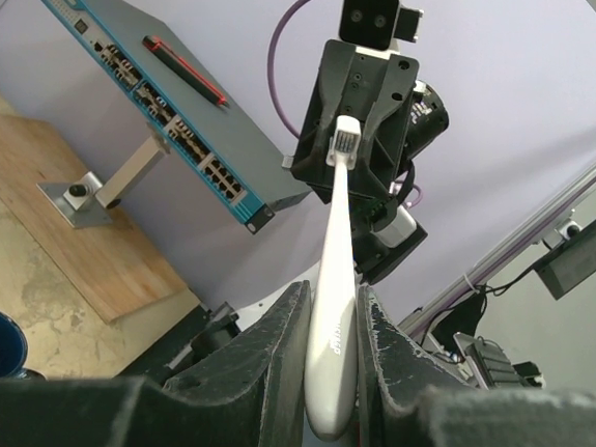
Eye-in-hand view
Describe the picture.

A black gripper holds a long white object in front of another robot arm, with a grey and teal box of ports, a wooden board and a pale wall nearby.

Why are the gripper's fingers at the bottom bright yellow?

They aren't yellow; the gripper's fingers are black.

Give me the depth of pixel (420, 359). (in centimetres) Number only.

8.1

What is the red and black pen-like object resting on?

It is resting on the grey top of the box with the teal front.

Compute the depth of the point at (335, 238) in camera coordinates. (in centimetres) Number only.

17.1

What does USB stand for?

Universal Serial Bus

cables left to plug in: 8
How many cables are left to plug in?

There are 8 cables left to plug in.

